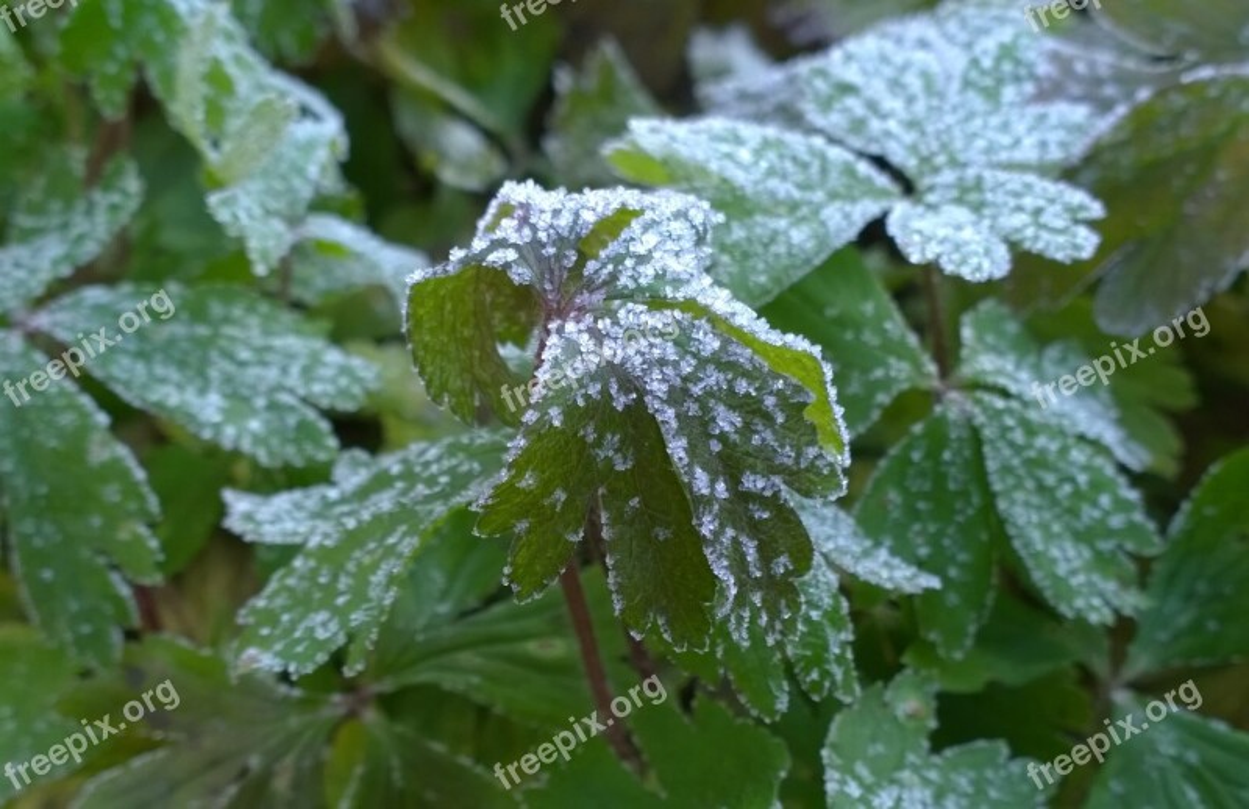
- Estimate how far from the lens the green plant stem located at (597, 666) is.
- 8.1 inches
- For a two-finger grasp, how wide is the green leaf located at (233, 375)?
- 0.8 inches
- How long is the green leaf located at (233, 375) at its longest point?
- 1.8 inches
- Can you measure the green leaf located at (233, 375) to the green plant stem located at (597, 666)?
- 2.7 inches
